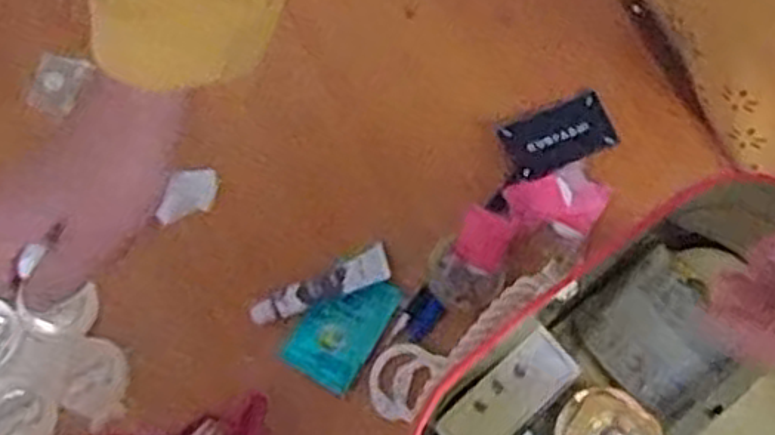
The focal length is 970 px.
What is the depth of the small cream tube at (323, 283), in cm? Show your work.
Edges: (252, 322), (388, 257)
Real span ≈ 9.1 cm
Apparent span = sqrt((388 - 252)^2 + (322 - 257)^2) = 151 px
Depth = focal length * real span / apparent span = 970 * 9.1 / 151 = 58.5 cm
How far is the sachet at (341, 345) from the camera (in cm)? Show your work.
Edges: (390, 281), (321, 387)
Real span ≈ 7.6 cm
Apparent span = sqrt((390 - 321)^2 + (387 - 281)^2) = 126 px
Depth = focal length * real span / apparent span = 970 * 7.6 / 126 = 58.5 cm
